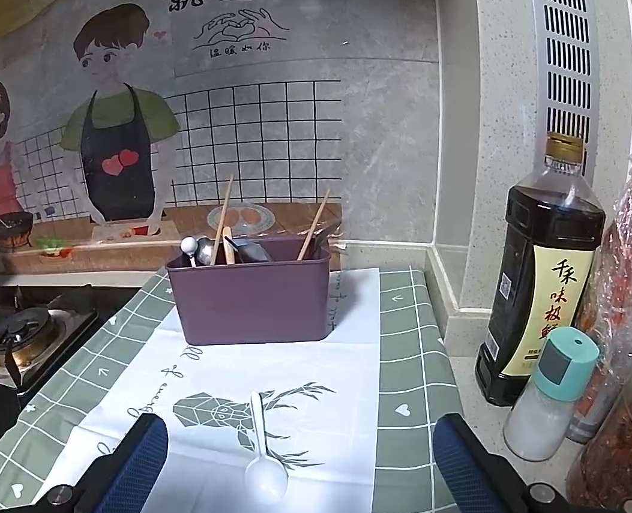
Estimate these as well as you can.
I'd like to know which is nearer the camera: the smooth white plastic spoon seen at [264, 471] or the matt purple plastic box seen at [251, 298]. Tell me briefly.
Closer: the smooth white plastic spoon
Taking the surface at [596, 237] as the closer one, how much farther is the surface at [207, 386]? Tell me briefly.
The gap is 0.120 m.
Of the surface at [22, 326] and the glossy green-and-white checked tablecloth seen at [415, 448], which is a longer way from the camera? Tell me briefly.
I think the surface at [22, 326].
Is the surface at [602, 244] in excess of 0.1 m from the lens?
Yes
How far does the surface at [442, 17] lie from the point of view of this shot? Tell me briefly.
Around 0.425 m.
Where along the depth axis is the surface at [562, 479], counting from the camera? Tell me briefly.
0.230 m.
